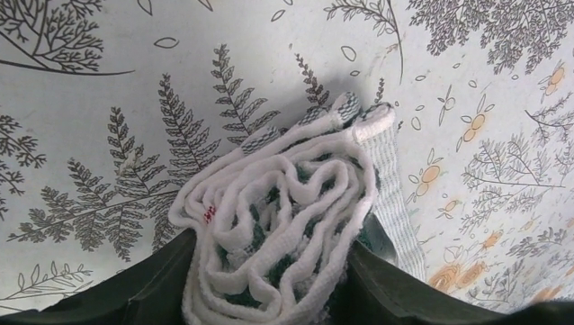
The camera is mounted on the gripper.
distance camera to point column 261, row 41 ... 127 mm
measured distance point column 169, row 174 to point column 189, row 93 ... 30 mm
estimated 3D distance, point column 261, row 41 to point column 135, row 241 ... 85 mm
